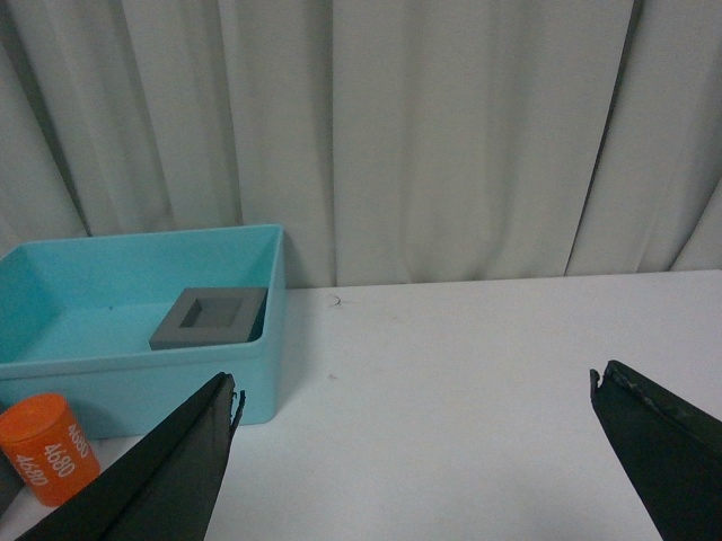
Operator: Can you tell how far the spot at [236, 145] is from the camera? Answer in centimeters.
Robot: 50.0
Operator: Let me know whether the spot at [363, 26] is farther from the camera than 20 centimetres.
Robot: yes
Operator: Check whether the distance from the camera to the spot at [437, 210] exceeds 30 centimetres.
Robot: yes
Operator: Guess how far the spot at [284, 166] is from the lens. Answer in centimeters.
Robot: 52.1
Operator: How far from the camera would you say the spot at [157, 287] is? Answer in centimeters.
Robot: 58.1
